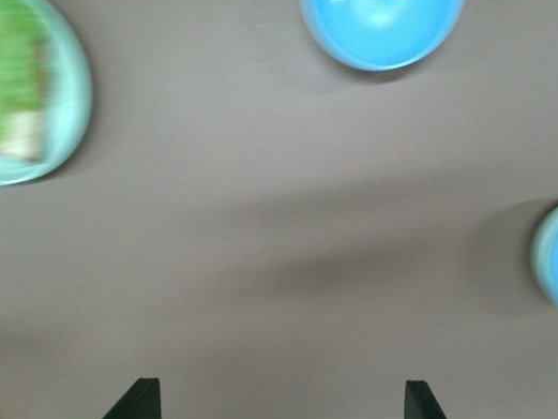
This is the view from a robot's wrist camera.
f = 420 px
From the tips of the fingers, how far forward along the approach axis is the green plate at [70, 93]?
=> 269 millimetres
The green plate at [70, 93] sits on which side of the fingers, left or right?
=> Left
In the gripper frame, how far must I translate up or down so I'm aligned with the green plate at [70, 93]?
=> Up: 180 millimetres
